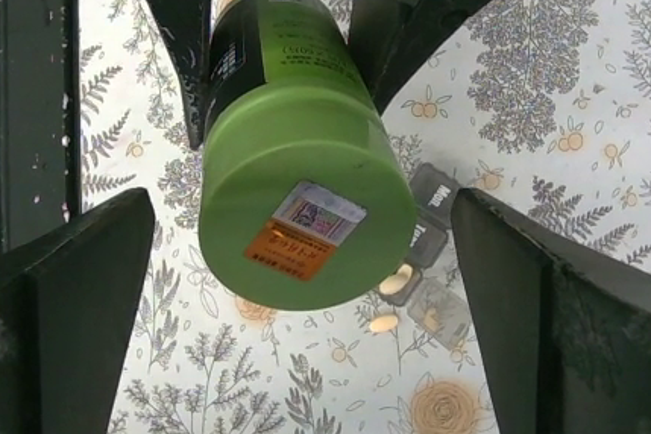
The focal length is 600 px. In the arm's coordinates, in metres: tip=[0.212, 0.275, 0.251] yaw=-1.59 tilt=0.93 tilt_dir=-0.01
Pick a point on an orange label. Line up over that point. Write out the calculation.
Orange label: at (279, 248)
Spot straight below the gripper: (297, 206)
Error right in the image ~ -0.004 m
Error up in the image ~ -0.008 m
Image right, in the arm's axes = (cos(yaw), sin(yaw)) = (cos(-1.59), sin(-1.59)) = (-0.019, -1.000)
Image up, in the arm's axes = (-sin(yaw), cos(yaw)) = (1.000, -0.019)
Move = error right * image right + error up * image up = -0.004 * (-0.019, -1.000) + (-0.008) * (1.000, -0.019) = (-0.008, 0.004) m
Target = tip + move = (0.212, 0.275) + (-0.008, 0.004) = (0.204, 0.279) m
Length of the move = sqrt((-0.008)**2 + 0.004**2) = 0.009 m
Lined up before moving (within 0.02 m)? 0.009 < 0.02, so yes
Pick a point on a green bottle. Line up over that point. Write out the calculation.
Green bottle: at (307, 202)
Spot straight below the gripper: (297, 206)
Error right in the image ~ 0.003 m
Error up in the image ~ 0.002 m
Image right, in the arm's axes = (cos(yaw), sin(yaw)) = (cos(-1.59), sin(-1.59)) = (-0.019, -1.000)
Image up, in the arm's axes = (-sin(yaw), cos(yaw)) = (1.000, -0.019)
Move = error right * image right + error up * image up = 0.003 * (-0.019, -1.000) + 0.002 * (1.000, -0.019) = (0.002, -0.003) m
Target = tip + move = (0.212, 0.275) + (0.002, -0.003) = (0.214, 0.272) m
Length of the move = sqrt(0.002**2 + (-0.003)**2) = 0.004 m
Lined up before moving (within 0.02 m)? 0.004 < 0.02, so yes
